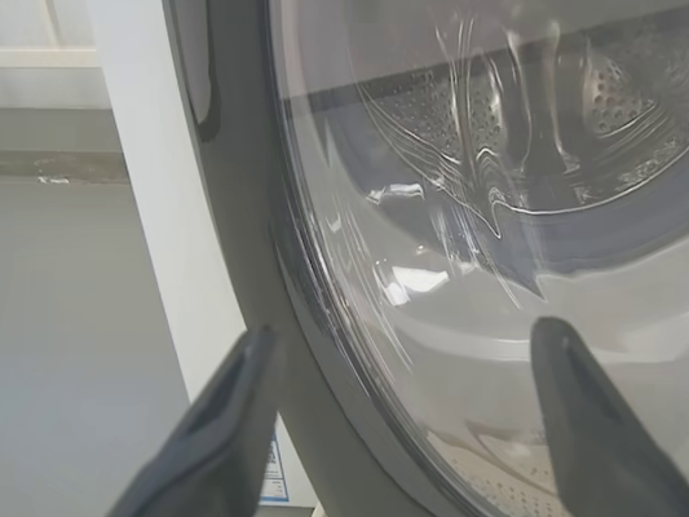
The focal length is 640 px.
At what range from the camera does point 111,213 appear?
1175 millimetres

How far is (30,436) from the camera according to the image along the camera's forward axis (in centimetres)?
75.8

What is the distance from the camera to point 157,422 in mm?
760

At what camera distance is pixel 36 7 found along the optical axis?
120.4 centimetres

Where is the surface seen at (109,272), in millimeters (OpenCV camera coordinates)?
(-351, 20, 1022)

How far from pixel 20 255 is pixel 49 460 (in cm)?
45.5

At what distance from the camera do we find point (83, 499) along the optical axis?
26.75 inches

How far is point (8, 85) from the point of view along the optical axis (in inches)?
53.11

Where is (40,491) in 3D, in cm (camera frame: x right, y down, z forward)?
(-30.2, 23.4, 69.3)

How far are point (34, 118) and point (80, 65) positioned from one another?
19.6 centimetres

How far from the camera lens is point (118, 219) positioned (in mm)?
1153

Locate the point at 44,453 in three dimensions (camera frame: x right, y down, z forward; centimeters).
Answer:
(-31.7, 20.7, 73.7)

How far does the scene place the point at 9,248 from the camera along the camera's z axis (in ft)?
3.573

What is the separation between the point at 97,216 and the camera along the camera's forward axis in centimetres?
116.9
